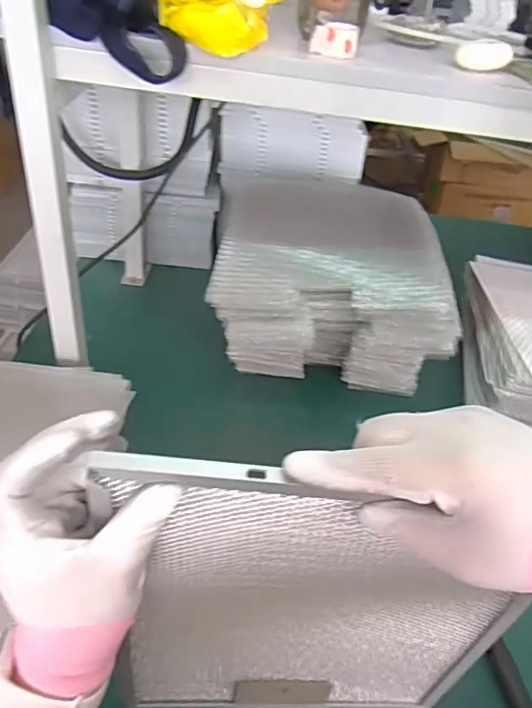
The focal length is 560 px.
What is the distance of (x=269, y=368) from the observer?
0.845m

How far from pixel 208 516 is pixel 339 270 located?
0.451 meters

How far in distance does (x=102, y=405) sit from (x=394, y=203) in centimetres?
50.9

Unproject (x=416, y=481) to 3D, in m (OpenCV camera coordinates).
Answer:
(0.068, 0.058, 0.253)

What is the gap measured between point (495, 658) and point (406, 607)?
221 millimetres

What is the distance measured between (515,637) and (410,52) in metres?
0.633

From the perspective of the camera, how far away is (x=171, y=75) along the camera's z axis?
0.497 metres

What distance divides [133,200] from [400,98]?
511 millimetres

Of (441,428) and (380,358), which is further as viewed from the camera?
(380,358)

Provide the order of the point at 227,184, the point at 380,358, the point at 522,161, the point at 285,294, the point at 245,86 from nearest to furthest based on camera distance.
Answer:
the point at 245,86 → the point at 285,294 → the point at 380,358 → the point at 227,184 → the point at 522,161

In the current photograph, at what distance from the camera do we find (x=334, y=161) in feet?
3.290

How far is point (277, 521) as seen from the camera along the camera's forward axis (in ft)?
1.046

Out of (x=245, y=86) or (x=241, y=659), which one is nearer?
(x=241, y=659)

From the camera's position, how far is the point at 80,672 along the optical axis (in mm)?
301

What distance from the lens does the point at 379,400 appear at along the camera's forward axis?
0.854 metres

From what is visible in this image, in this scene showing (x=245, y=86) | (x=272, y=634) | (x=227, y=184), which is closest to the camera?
(x=272, y=634)

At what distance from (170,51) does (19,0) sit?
0.429 feet

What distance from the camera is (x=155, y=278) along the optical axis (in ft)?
3.423

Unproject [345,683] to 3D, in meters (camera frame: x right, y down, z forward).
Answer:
(0.071, 0.294, 0.499)

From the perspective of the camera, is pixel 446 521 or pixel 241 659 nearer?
pixel 446 521

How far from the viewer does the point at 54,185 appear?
22.91 inches

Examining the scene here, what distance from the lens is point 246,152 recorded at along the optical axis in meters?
1.002

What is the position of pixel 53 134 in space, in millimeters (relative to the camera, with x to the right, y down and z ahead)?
(-210, -217, 555)
